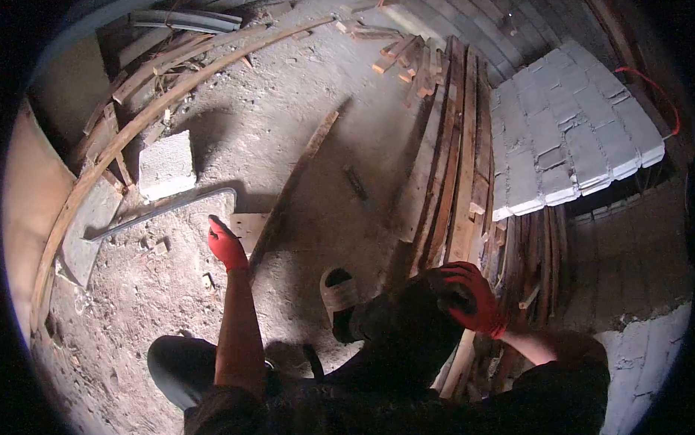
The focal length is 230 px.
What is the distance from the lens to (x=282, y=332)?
0.639 metres

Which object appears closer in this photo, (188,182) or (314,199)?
(188,182)

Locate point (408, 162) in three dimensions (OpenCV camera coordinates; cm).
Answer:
(27.1, -24.2, 97.7)

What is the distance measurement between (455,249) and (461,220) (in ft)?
0.454

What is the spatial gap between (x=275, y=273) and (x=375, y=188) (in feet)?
1.573

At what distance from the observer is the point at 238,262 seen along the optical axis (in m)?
0.431

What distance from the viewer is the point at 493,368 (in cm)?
93.3

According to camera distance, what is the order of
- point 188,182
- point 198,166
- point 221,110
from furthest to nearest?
point 221,110 > point 198,166 > point 188,182

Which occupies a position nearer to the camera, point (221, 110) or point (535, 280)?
point (221, 110)

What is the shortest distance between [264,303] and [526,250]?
57.56 inches

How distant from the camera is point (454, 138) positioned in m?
1.071

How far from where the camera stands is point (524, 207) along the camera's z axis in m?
0.916

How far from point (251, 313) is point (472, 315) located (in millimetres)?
394

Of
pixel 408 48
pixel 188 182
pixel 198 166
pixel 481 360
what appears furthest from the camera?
pixel 408 48

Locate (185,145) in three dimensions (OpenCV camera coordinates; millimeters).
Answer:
(-497, -218, 544)

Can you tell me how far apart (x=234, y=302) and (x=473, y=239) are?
1.072 m

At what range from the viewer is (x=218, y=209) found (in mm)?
644

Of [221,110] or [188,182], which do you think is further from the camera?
[221,110]

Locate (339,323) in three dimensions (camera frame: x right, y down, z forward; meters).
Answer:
(-0.029, 0.349, 0.697)

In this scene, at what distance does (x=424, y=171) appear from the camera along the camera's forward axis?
97.5cm

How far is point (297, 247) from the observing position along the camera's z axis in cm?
72.8

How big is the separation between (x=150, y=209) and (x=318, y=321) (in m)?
0.661

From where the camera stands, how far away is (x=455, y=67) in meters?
1.385
